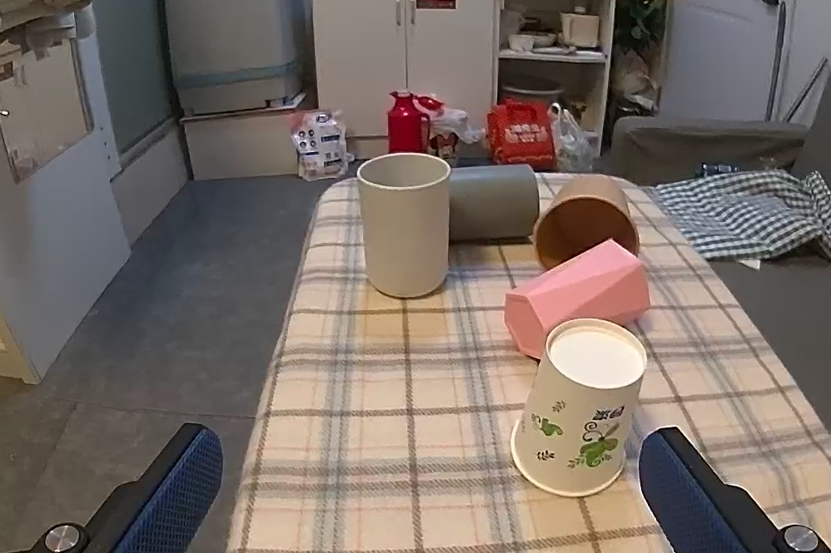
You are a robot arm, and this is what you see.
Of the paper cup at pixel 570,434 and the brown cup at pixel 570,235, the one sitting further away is the brown cup.
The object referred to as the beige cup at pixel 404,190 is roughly 120 mm long.
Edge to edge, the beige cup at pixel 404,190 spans 66 mm.
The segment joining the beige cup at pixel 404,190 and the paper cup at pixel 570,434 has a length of 205 mm.
